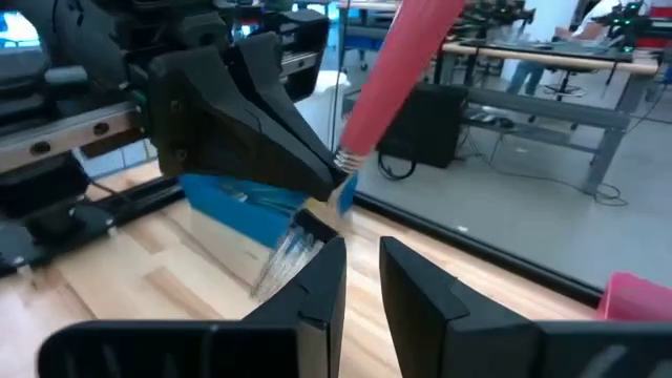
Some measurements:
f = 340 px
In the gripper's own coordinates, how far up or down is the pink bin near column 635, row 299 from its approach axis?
188 millimeters down
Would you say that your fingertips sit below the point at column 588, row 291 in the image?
No
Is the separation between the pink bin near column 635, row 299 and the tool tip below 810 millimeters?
Yes
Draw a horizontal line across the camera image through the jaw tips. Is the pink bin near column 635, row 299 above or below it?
Below
